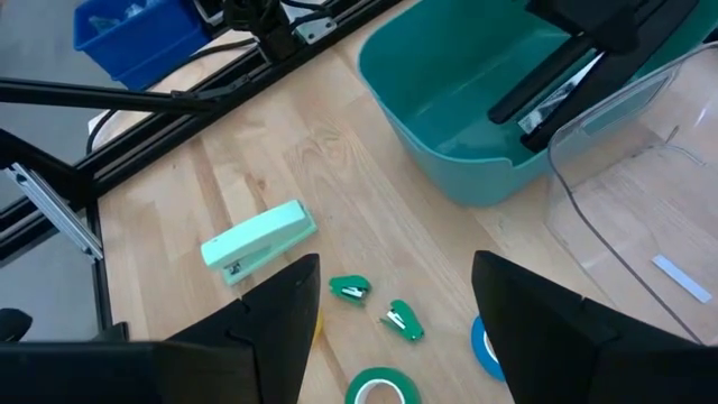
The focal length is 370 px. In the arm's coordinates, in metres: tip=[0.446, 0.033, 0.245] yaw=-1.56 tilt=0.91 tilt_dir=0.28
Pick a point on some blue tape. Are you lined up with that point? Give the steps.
Blue tape: at (479, 354)
Going straight down, the gripper lands at: (466, 356)
Error right in the picture ≈ 0.012 m
Error up in the picture ≈ 0.000 m
Picture right, in the arm's axes = (cos(yaw), sin(yaw)) = (cos(-1.56), sin(-1.56)) = (0.011, -1.000)
Picture up, in the arm's axes = (-sin(yaw), cos(yaw)) = (1.000, 0.011)
Move = error right × picture right + error up × picture up = 0.012 × (0.011, -1.000) + 0.000 × (1.000, 0.011) = (0.000, -0.012) m
Target = tip + move = (0.446, 0.033) + (0.000, -0.012) = (0.446, 0.021) m
Length of the move = √(0.000² + (-0.012)²) = 0.012 m
Lined up (within 0.02 m)? 0.012 < 0.02, so yes
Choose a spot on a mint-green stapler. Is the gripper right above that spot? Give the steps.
Mint-green stapler: at (258, 240)
Going straight down, the gripper lands at: (466, 356)
Error right in the picture ≈ -0.190 m
Error up in the picture ≈ 0.112 m
Picture right, in the arm's axes = (cos(yaw), sin(yaw)) = (cos(-1.56), sin(-1.56)) = (0.011, -1.000)
Picture up, in the arm's axes = (-sin(yaw), cos(yaw)) = (1.000, 0.011)
Move = error right × picture right + error up × picture up = -0.190 × (0.011, -1.000) + 0.112 × (1.000, 0.011) = (0.110, 0.191) m
Target = tip + move = (0.446, 0.033) + (0.110, 0.191) = (0.556, 0.224) m
Length of the move = √(0.110² + 0.191²) = 0.220 m
Lined up (within 0.02 m)? 0.220 ≥ 0.02, so no
